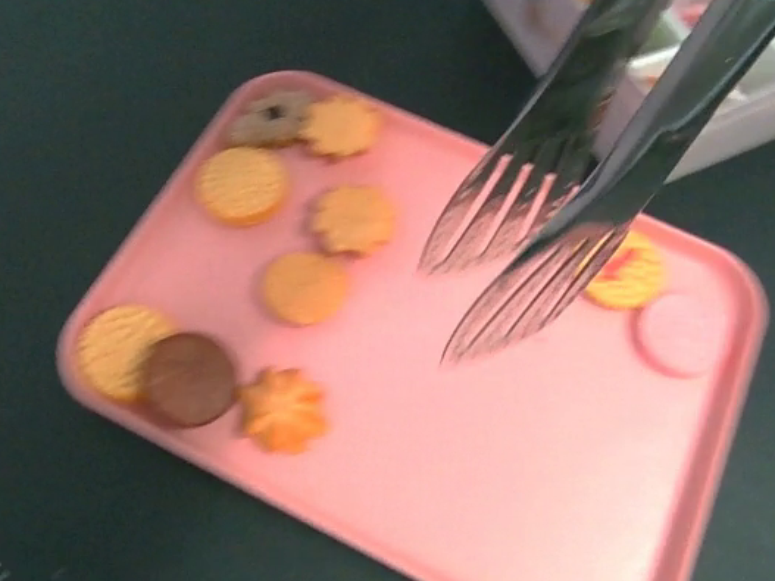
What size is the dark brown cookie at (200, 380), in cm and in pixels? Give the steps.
Physical span ≈ 4.1 cm
Endpoints: (141, 380), (236, 380)
Apparent span = 236 - 141 = 95 px
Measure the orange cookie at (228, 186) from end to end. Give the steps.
Physical span ≈ 4.9 cm
Endpoints: (194, 186), (287, 186)
Apparent span = 287 - 194 = 93 px
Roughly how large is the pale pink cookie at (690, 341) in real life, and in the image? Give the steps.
Physical span ≈ 4.3 cm
Endpoints: (645, 308), (717, 360)
Apparent span = sqrt((717 - 645)^2 + (360 - 308)^2) = 89 px
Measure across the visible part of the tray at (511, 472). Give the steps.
Physical span ≈ 30.8 cm
Endpoints: (150, 207), (715, 489)
Apparent span = sqrt((715 - 150)^2 + (489 - 207)^2) = 631 px
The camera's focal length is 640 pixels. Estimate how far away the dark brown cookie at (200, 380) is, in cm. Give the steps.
Distance from the camera = focal length * physical span / apparent span = 640 * 4.1 / 95 = 27.6 cm
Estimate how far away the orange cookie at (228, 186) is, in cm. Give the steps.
Distance from the camera = focal length * physical span / apparent span = 640 * 4.9 / 93 = 33.7 cm
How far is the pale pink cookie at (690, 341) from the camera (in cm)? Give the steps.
Distance from the camera = focal length * physical span / apparent span = 640 * 4.3 / 89 = 30.9 cm
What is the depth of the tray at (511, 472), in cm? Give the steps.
Distance from the camera = focal length * physical span / apparent span = 640 * 30.8 / 631 = 31.2 cm
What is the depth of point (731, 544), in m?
0.292
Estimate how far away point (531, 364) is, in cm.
31.9
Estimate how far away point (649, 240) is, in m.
0.343
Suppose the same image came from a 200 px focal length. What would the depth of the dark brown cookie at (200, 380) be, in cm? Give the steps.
Distance from the camera = focal length * physical span / apparent span = 200 * 4.1 / 95 = 8.6 cm
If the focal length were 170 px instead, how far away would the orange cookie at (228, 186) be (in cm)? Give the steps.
Distance from the camera = focal length * physical span / apparent span = 170 * 4.9 / 93 = 9.0 cm
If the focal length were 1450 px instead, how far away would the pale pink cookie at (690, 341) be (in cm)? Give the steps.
Distance from the camera = focal length * physical span / apparent span = 1450 * 4.3 / 89 = 70.1 cm
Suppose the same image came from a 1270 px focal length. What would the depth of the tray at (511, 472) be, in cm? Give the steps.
Distance from the camera = focal length * physical span / apparent span = 1270 * 30.8 / 631 = 62.0 cm
